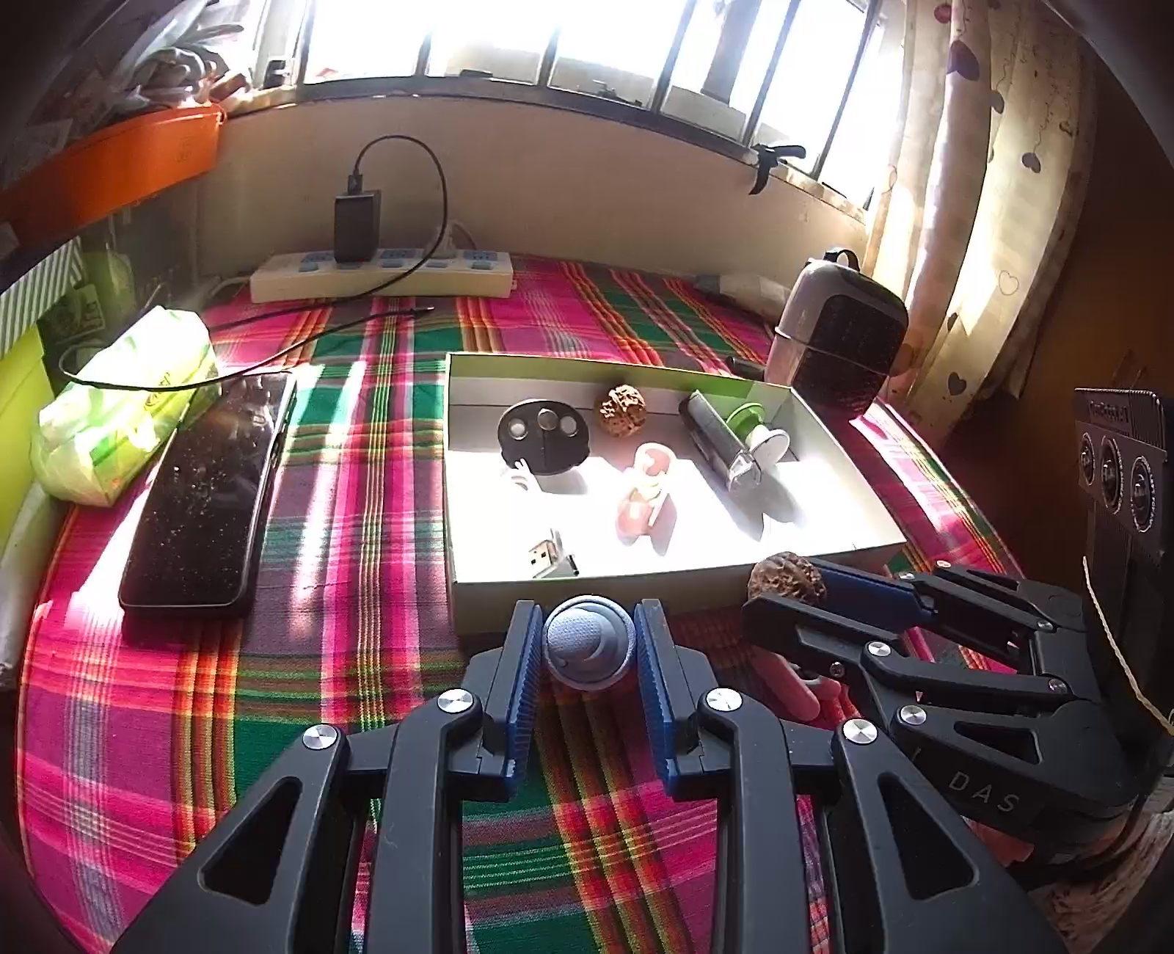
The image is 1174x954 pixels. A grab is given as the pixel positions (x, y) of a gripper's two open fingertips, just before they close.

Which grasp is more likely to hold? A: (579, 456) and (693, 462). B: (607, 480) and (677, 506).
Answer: B

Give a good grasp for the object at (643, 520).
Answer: [[602, 478], [680, 509]]

